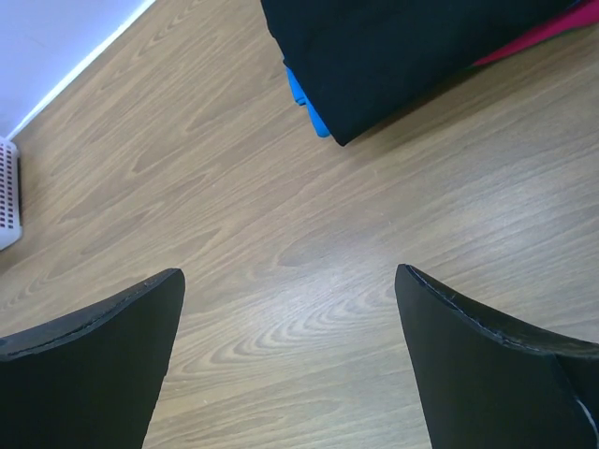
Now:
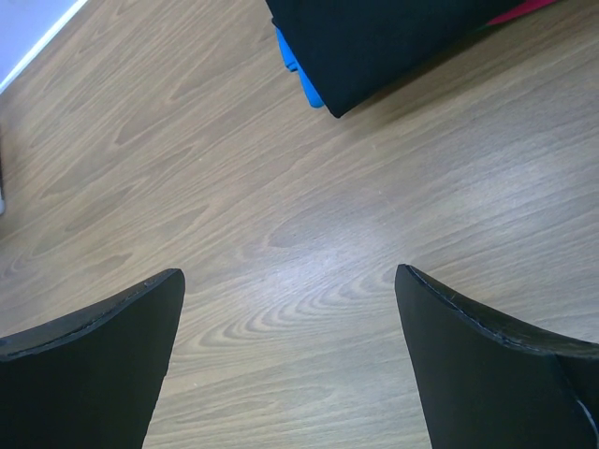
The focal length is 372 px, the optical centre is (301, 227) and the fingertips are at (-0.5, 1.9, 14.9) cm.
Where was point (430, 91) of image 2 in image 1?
[426, 122]
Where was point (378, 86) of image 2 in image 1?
[379, 118]
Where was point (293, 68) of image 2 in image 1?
[301, 102]
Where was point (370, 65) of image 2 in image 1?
[371, 99]
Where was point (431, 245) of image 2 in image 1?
[431, 261]
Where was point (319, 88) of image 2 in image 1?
[326, 119]
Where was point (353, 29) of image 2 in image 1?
[356, 68]
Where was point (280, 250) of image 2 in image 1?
[289, 269]
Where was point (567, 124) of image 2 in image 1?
[549, 151]
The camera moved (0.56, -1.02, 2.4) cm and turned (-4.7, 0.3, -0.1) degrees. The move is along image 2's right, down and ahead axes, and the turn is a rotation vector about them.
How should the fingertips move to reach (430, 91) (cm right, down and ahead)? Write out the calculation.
Match in image 1: (426, 122)
Lens distortion: small
With the camera's turn undone = (426, 122) rotated by (4.7, -0.3, 0.1) degrees = (427, 89)
Disparity in x = 427 - 430 = -3 px, too small to triangulate
Depth by eye ≈ 29.3 cm
Right of the camera ≈ 10.3 cm
Down from the camera ≈ -10.8 cm
From the fingertips = (right, down, depth) - fingertips = (10.3, -10.8, 29.3) - (-0.5, 1.9, 14.9) = (10.8, -12.7, 14.4) cm
Would the fingertips close on that exact spot? no
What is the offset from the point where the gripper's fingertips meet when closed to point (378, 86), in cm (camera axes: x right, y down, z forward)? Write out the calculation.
Match in image 1: (379, 118)
Lens distortion: small
With the camera's turn undone = (379, 118) rotated by (4.7, -0.3, 0.1) degrees = (379, 84)
Disparity in y = 84 - 86 = -2 px, too small to triangulate
Depth by eye ≈ 25.0 cm
Right of the camera = (x - centre x) × depth / focal length = (378 - 301) × 25.0 / 372 = 5.2 cm
Down from the camera = (y - centre y) × depth / focal length = (86 - 227) × 25.0 / 372 = -9.5 cm
From the fingertips = (right, down, depth) - fingertips = (5.2, -9.5, 25.0) - (-0.5, 1.9, 14.9) = (5.7, -11.4, 10.1) cm
Would the fingertips close on that exact spot? no
